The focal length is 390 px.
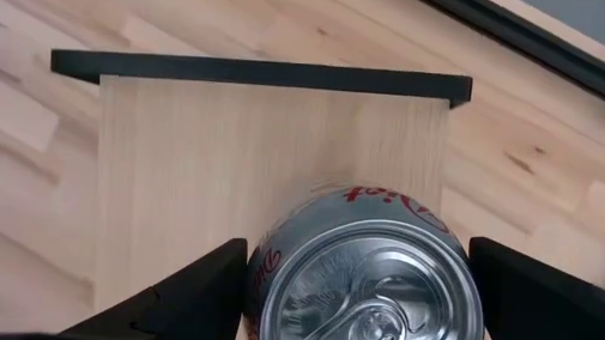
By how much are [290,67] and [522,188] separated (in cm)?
26.3

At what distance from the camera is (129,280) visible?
0.752 ft

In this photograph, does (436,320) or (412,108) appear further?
(412,108)

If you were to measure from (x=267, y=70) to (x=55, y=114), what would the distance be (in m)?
0.307

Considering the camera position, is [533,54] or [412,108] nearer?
[412,108]

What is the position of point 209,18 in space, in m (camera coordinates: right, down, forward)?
(-0.085, -0.140, 0.369)

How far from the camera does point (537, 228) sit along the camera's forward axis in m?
0.333

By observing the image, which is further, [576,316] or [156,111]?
[156,111]

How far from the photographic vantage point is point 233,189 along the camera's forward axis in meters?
0.219

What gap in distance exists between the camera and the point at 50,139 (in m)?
0.394

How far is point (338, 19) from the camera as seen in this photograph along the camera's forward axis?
1.159ft

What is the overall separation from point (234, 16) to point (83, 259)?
0.279 meters

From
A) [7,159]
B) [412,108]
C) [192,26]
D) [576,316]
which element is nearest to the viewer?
[576,316]

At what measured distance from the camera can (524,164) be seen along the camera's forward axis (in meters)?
0.334

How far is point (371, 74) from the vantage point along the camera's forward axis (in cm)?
17.7

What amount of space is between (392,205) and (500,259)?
0.028 meters

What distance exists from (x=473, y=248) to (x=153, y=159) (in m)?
0.182

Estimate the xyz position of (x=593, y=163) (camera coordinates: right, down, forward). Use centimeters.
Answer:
(25.8, -0.6, 32.5)

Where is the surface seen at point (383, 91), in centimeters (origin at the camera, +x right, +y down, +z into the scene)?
(3.8, -3.6, 17.7)

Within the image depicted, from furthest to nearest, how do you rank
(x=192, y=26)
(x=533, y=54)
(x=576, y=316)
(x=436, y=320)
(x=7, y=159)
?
(x=7, y=159) → (x=192, y=26) → (x=533, y=54) → (x=436, y=320) → (x=576, y=316)

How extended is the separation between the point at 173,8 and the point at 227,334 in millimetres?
356

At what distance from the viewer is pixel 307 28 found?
0.357 metres

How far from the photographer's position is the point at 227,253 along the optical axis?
0.311ft
